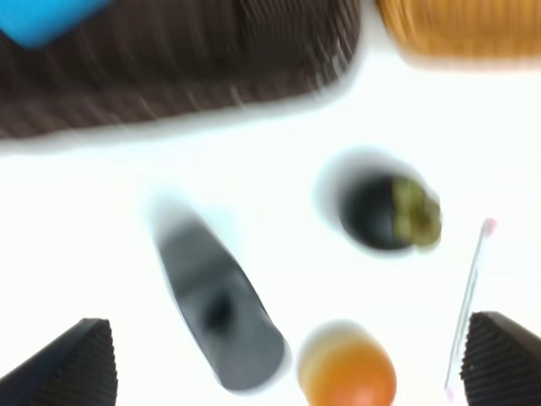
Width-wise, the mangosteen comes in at 0.062 m.
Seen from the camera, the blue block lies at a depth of 0.275 m.
